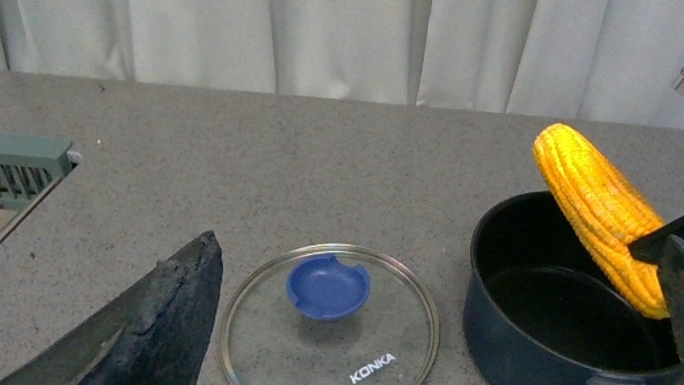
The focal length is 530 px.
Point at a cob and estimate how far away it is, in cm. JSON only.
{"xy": [608, 213], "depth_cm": 34.0}
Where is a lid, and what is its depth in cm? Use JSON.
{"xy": [328, 340], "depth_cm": 40.2}
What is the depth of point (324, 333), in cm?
40.7
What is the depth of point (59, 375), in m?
0.063
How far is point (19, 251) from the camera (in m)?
0.463
